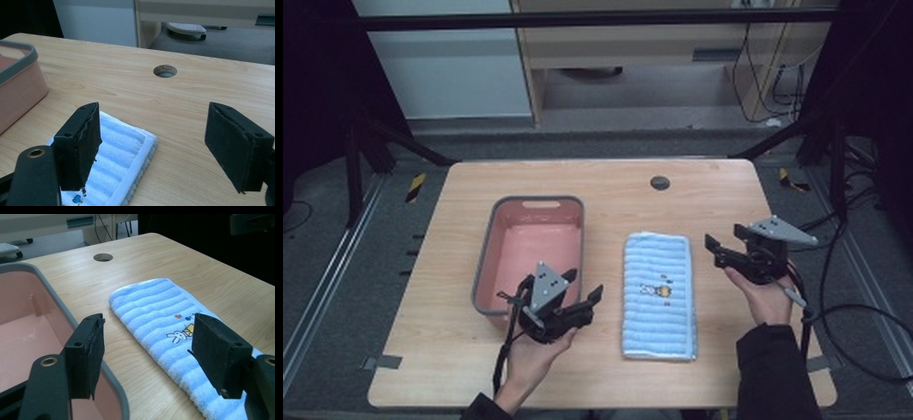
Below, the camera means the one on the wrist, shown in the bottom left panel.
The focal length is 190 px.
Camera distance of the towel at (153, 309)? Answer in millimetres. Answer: I'd estimate 302 mm.
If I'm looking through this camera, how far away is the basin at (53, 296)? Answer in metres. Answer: 0.20 m or so.
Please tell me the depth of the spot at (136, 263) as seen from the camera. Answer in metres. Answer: I'd estimate 0.46 m.
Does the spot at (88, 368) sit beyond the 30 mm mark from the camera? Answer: yes
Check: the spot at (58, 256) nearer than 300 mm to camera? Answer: no
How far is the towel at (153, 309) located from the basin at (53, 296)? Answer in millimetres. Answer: About 157 mm, straight-line.
